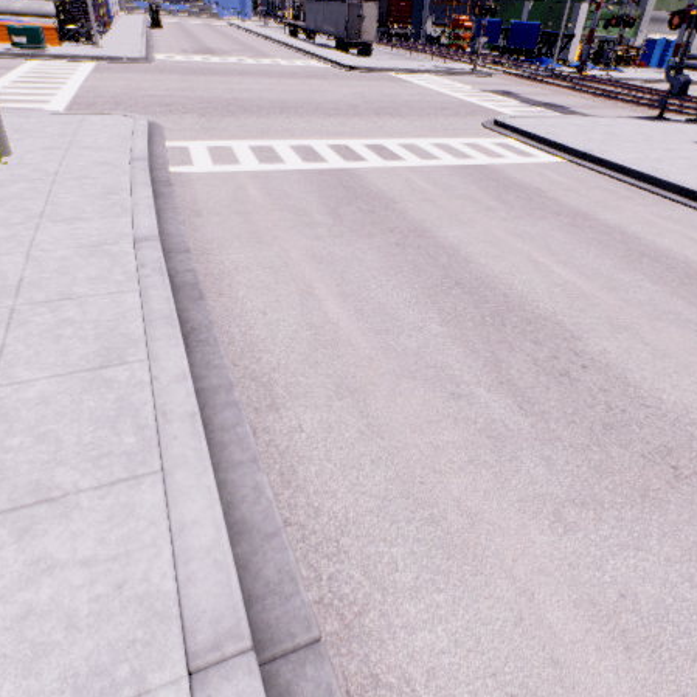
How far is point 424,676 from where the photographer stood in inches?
116

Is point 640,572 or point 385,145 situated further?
point 385,145

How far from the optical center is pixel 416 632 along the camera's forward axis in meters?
3.13

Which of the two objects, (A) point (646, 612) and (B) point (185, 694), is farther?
(A) point (646, 612)

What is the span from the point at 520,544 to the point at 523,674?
2.87ft

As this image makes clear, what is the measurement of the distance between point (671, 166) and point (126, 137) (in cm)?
1384

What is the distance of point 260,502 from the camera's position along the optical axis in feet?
12.4

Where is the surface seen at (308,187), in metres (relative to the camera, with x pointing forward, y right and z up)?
(10.29, -0.83, 3.41)

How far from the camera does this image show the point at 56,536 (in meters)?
3.28

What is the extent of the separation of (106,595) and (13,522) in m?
0.90

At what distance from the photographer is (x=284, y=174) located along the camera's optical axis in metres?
10.9

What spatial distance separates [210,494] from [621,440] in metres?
3.65

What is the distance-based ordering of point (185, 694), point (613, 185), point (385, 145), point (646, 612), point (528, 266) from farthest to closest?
point (385, 145), point (613, 185), point (528, 266), point (646, 612), point (185, 694)

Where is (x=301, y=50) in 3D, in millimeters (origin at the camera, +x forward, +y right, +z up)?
(38298, -3632, 23634)

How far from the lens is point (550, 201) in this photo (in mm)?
10437

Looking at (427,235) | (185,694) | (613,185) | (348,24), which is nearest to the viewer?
(185,694)

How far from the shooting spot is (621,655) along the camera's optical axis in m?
3.06

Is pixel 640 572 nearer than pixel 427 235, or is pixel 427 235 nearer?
pixel 640 572

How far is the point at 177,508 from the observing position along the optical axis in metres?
3.45

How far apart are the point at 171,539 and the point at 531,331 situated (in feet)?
15.1

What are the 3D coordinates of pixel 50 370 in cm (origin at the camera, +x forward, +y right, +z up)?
(462, -269, -18)

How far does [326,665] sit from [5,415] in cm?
316

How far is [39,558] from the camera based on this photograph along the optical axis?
3.16m
